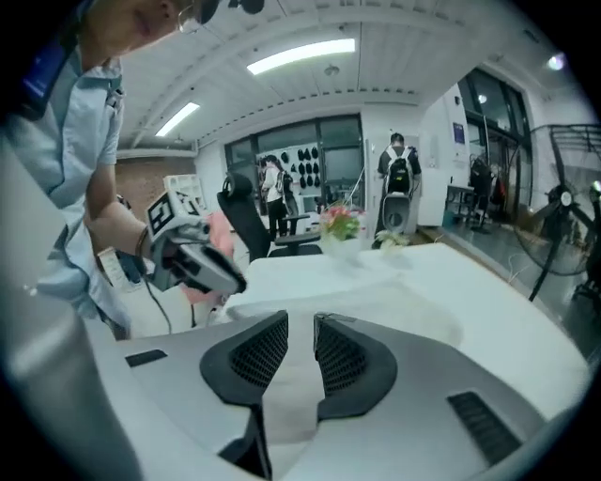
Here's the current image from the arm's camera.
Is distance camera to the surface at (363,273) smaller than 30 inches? Yes
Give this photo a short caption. Gripper's view of a busy workshop
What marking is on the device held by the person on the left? It has a black and white square pattern, like a printed marker.
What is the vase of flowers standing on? The white table
